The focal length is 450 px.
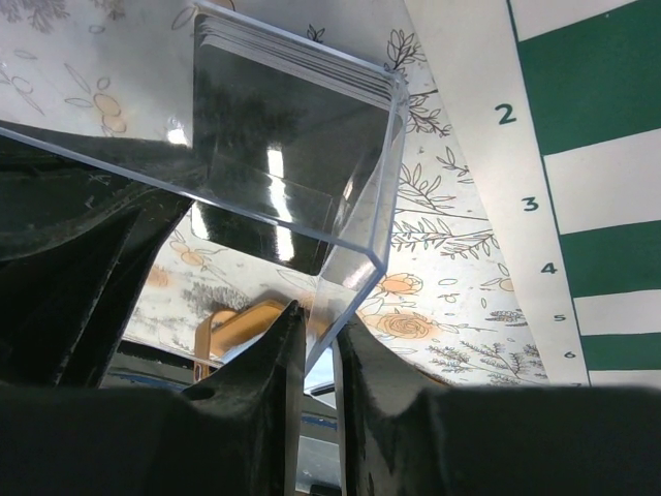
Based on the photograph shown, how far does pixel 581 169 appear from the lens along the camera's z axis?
0.134 meters

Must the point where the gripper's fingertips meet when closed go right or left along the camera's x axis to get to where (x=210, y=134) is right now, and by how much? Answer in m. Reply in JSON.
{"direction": "left", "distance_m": 0.036}

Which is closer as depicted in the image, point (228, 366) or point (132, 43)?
point (228, 366)

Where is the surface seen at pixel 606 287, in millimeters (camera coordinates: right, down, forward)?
(107, 15, 173)

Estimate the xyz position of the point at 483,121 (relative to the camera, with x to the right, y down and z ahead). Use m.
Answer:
(0.044, -0.036, 0.128)

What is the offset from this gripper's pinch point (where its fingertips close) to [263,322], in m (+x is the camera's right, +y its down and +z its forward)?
(-0.033, 0.022, 0.100)

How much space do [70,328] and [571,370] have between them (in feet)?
0.761

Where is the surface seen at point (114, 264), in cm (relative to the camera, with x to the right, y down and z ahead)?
(-5.3, 0.4, 10.8)

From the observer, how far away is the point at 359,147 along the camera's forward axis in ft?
0.447

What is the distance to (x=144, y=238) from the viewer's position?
12.5 centimetres

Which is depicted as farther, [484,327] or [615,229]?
[484,327]

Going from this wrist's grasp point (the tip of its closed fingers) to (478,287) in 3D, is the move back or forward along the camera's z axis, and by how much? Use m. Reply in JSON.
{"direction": "forward", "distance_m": 0.045}

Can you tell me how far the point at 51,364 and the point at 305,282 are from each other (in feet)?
0.441

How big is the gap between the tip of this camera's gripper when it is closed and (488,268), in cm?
7.6

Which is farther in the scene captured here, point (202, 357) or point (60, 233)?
point (202, 357)

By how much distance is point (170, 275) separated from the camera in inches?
9.65

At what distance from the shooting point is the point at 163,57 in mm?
133

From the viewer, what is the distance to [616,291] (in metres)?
0.174

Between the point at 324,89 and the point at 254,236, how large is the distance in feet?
0.286

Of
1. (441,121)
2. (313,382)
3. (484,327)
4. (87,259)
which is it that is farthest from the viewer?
(313,382)

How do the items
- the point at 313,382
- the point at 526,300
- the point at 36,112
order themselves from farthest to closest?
the point at 313,382 > the point at 526,300 > the point at 36,112

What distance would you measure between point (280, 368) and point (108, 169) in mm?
60

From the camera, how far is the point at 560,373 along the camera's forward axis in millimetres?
237

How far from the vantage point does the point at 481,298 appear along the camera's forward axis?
20.0 cm

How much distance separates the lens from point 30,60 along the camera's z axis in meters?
0.145

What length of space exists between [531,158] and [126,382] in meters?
0.424

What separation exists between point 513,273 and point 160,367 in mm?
318
